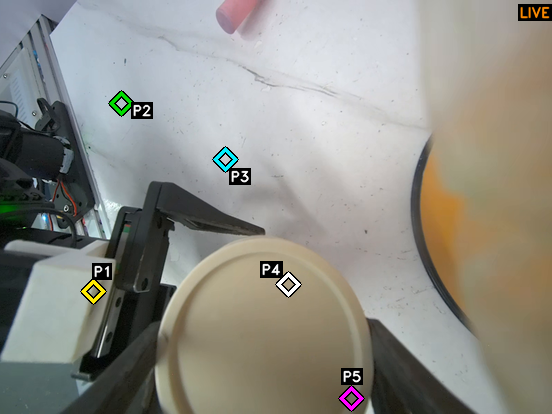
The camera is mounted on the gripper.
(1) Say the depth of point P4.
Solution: In camera coordinates, point P4 has a depth of 8.8 cm.
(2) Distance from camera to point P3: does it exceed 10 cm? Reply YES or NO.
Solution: YES.
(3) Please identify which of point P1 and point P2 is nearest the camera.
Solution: Comparing how far point P1 and point P2 are from the camera, the nearer is point P1.
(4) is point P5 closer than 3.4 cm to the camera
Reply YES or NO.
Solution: NO.
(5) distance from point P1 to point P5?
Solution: The segment joining point P1 and point P5 has a length of 10.0 cm.
